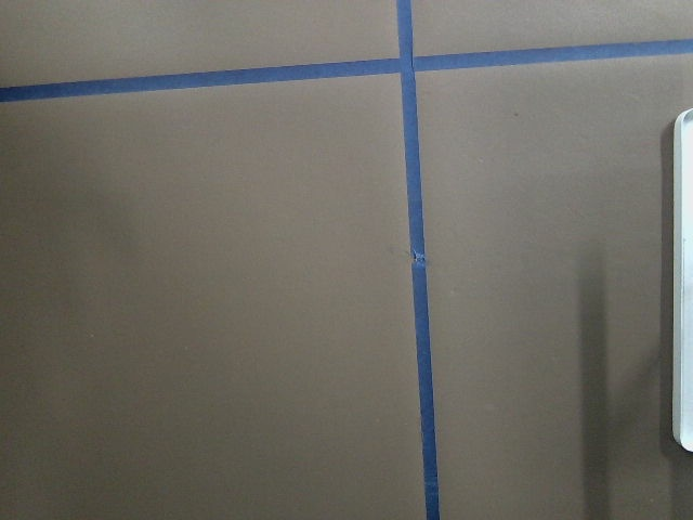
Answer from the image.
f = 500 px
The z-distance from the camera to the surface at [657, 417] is 0.36m.
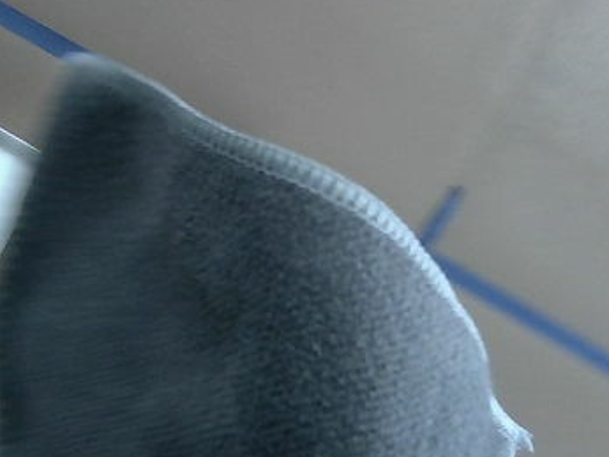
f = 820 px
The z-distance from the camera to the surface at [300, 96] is 0.39m.
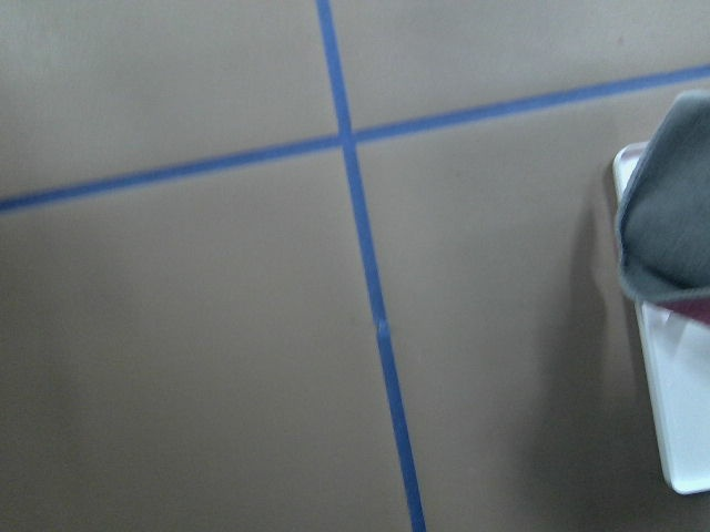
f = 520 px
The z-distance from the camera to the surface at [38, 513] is 0.37m.
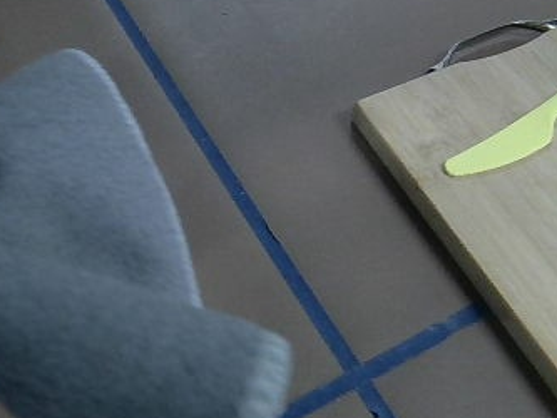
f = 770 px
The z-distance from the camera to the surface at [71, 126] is 0.20m.
